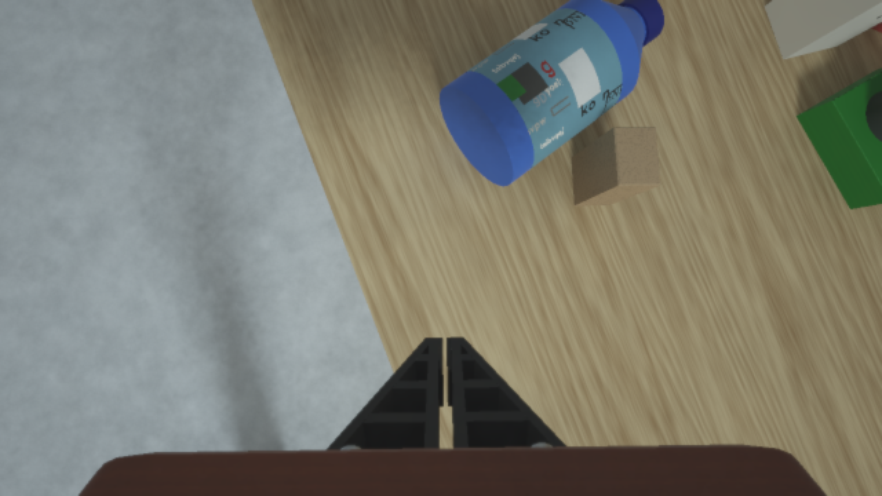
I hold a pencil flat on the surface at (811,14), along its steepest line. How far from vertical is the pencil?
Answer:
0°.
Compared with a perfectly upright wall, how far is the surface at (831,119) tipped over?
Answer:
0°.
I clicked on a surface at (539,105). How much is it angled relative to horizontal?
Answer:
19°.
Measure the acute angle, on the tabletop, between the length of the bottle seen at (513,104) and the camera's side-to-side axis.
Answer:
38°.
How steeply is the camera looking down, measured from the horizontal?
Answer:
81°.
